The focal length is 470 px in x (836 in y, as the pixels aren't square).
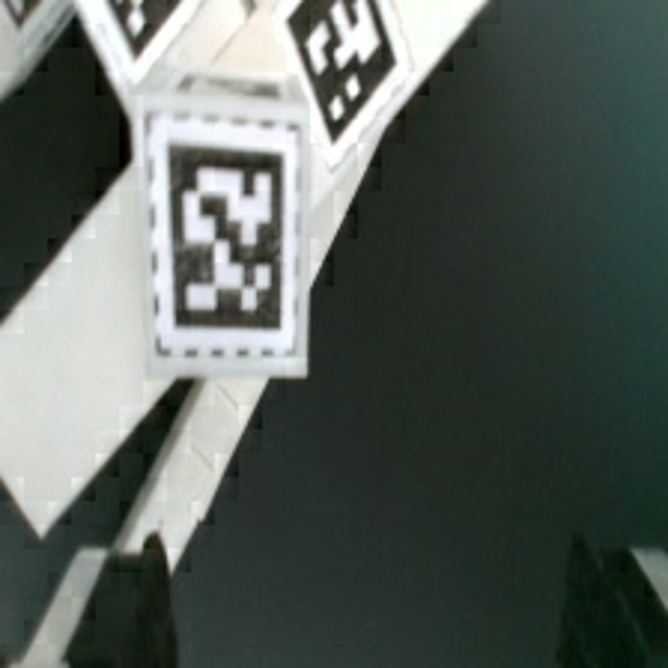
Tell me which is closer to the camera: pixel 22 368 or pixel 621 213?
pixel 22 368

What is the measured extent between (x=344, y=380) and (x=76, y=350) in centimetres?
14.0

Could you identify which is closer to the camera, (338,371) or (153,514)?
(153,514)

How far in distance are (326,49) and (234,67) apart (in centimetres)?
2.2

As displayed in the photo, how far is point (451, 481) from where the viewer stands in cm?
26.1

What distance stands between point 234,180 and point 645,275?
0.246 meters

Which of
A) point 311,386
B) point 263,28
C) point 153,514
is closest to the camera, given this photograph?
point 263,28

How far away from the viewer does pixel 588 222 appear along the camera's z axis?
0.241 m

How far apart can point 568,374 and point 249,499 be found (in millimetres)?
175

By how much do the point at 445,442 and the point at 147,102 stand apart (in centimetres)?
20.4

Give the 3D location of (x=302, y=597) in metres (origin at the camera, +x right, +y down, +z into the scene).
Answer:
(-0.020, 0.085, 0.263)

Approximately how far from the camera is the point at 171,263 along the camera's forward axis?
87mm

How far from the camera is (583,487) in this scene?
0.273 metres

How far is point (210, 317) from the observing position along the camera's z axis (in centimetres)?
9.0

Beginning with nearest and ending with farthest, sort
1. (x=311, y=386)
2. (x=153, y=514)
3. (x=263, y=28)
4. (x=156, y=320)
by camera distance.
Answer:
(x=156, y=320)
(x=263, y=28)
(x=153, y=514)
(x=311, y=386)

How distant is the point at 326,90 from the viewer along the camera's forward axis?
11.5 cm

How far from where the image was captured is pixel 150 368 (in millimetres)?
91

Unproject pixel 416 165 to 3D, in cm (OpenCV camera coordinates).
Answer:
(3.6, -4.3, 22.2)

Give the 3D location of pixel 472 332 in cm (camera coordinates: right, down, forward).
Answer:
(6.9, 0.1, 24.4)

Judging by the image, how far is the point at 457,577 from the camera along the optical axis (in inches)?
10.81

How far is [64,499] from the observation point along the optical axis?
12.5 centimetres

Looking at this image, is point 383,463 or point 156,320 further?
point 383,463
